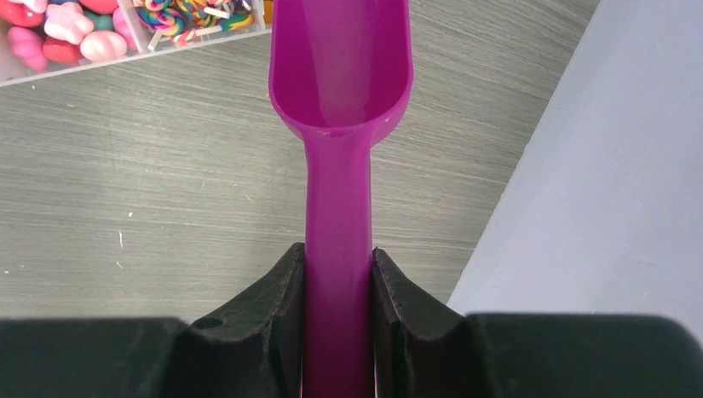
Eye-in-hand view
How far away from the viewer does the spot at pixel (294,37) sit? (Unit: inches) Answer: 5.0 in.
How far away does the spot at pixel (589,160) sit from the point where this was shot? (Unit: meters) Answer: 0.367 m.
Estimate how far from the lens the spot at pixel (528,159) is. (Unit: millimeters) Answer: 416 mm.
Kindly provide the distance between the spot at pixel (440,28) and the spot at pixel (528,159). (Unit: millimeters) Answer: 189 mm.
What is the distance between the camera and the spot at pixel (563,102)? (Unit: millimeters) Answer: 391 mm.
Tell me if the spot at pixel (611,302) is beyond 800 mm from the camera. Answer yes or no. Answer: No.
